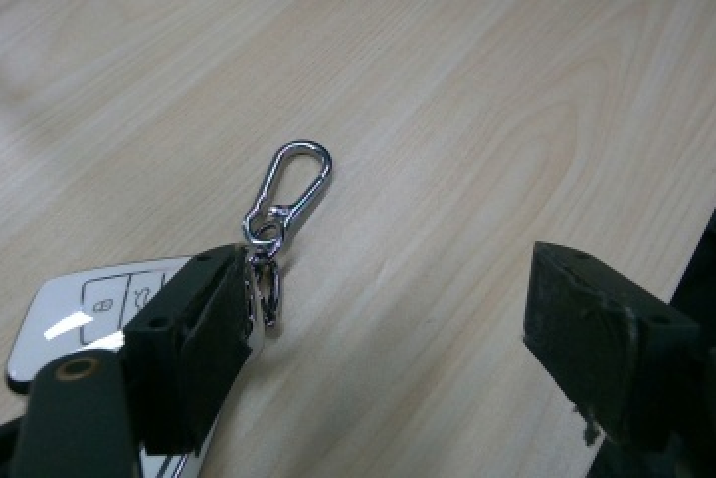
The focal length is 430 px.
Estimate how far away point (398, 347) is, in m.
0.13
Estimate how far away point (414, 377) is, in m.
0.13
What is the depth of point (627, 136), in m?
0.16
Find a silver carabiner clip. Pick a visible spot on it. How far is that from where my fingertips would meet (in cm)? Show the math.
Where the fingertips would meet: at (390, 267), depth ≈ 11.4 cm
Silver carabiner clip: at (271, 220), depth ≈ 14.7 cm
Ahead = object depth - fingertip depth = 14.7 - 11.4 = 3.3 cm
Right of the fingertips ≈ -3.8 cm
Down from the fingertips ≈ -1.4 cm
Distance = √(ahead² + right² + down²) = √(3.3² + (-3.8)² + (-1.4)²) = 5.2 cm
